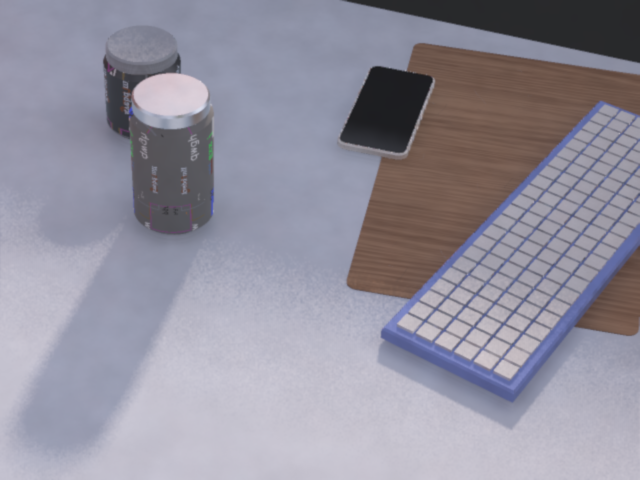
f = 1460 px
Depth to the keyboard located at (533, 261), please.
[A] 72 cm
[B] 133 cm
B
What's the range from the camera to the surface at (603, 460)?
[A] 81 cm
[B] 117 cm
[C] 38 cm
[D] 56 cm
B
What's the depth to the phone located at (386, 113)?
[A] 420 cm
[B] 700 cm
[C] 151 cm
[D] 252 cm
C
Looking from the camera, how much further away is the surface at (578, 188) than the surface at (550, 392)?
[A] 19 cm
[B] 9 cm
A
